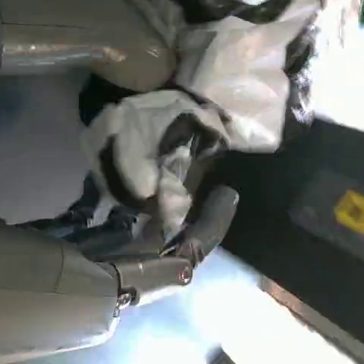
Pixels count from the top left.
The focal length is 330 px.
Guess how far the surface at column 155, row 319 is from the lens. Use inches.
15.1 in
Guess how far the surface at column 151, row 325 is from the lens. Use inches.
15.0 in
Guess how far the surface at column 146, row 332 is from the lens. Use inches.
15.0 in
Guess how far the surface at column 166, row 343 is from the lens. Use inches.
16.9 in
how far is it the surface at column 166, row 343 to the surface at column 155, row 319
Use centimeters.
6.8 cm
